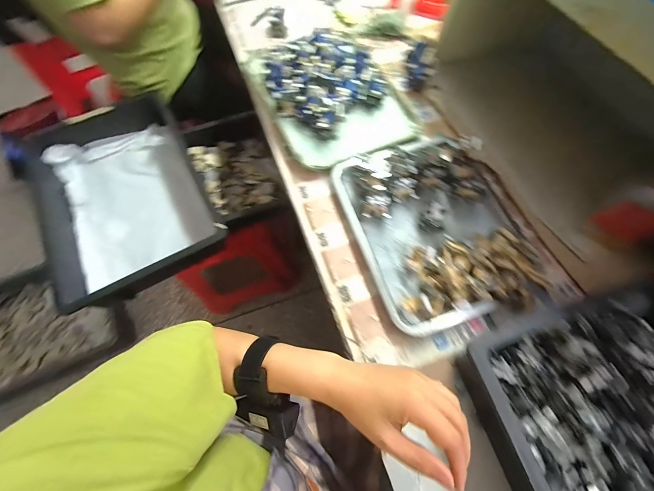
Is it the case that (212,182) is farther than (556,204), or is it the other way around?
(212,182)

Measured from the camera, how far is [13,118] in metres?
1.26

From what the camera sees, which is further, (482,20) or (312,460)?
(482,20)

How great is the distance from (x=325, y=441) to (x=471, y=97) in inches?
28.98

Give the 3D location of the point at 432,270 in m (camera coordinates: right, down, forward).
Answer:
(0.162, 0.038, 0.426)

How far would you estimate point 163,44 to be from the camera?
74.9 cm

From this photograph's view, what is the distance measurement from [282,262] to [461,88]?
2.431ft

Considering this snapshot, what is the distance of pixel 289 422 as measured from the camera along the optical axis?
29.2cm

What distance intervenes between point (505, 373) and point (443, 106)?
52.7 centimetres

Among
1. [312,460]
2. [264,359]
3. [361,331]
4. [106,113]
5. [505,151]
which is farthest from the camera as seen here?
[106,113]

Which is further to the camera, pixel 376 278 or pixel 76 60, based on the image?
pixel 76 60

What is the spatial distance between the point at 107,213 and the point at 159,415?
0.62 meters

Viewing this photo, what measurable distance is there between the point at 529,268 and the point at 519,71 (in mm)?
416

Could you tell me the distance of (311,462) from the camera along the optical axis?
1.460 ft

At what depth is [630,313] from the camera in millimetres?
390

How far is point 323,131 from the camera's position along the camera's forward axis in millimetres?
511

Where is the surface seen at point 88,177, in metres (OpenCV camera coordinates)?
(-0.567, -0.162, 0.659)

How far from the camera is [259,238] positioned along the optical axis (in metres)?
0.93

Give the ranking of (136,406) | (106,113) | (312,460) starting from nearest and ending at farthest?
(136,406) < (312,460) < (106,113)

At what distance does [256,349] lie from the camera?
290 millimetres

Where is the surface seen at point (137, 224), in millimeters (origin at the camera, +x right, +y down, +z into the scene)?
(-432, -47, 631)

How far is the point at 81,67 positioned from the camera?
120.8 centimetres

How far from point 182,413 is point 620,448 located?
444 millimetres
